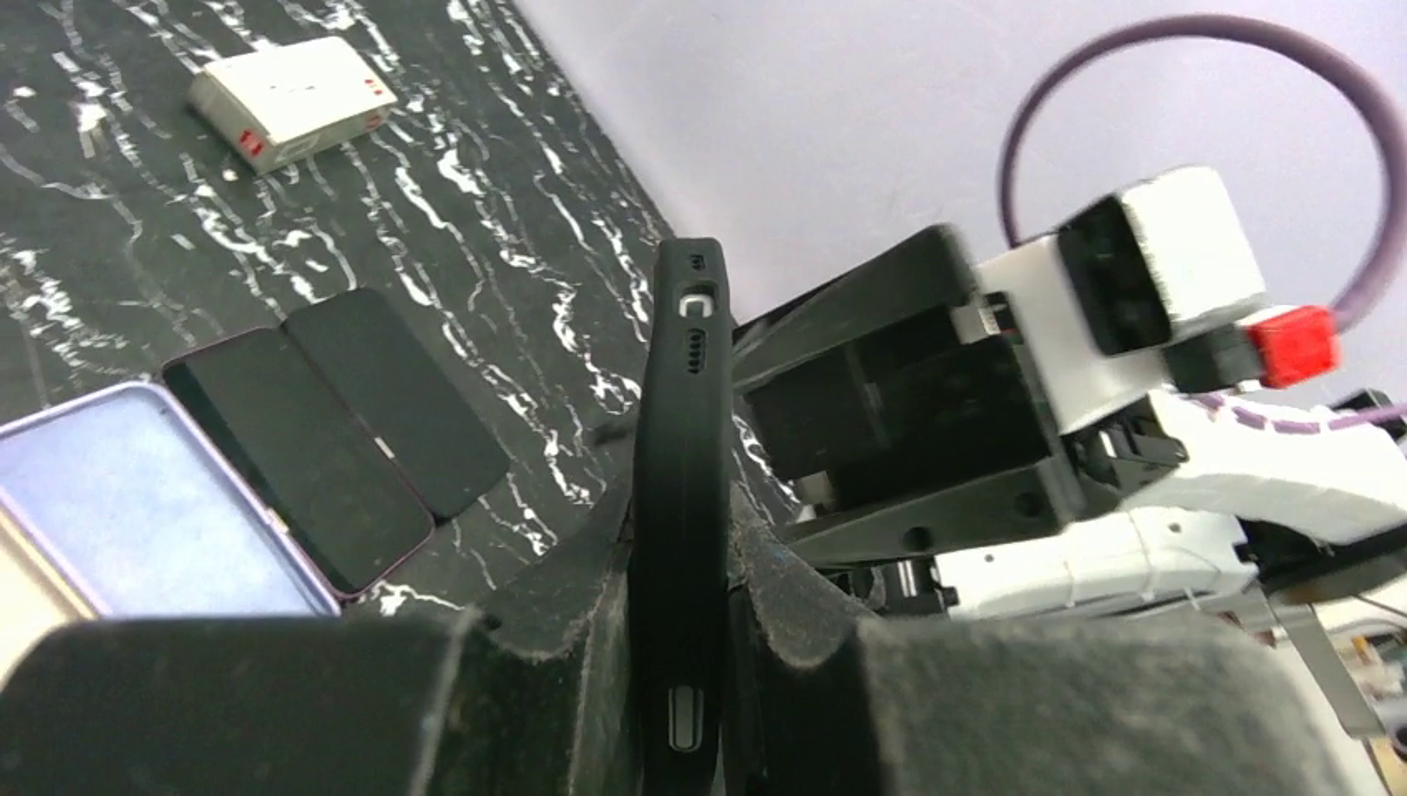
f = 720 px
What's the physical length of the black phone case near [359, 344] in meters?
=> 0.148 m
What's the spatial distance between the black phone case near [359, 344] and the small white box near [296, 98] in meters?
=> 0.155 m
